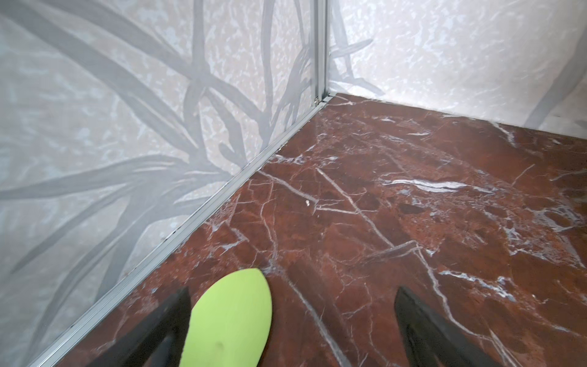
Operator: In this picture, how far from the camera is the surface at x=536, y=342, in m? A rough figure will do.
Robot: approx. 0.16 m
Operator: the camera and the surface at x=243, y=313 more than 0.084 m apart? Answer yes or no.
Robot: yes
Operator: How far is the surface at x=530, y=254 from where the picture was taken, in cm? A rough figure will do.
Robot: approx. 20 cm
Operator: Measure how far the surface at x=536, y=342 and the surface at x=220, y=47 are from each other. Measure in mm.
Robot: approx. 427 mm
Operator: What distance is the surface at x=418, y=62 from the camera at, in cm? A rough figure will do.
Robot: approx. 39 cm
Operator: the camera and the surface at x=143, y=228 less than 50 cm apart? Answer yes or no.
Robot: yes
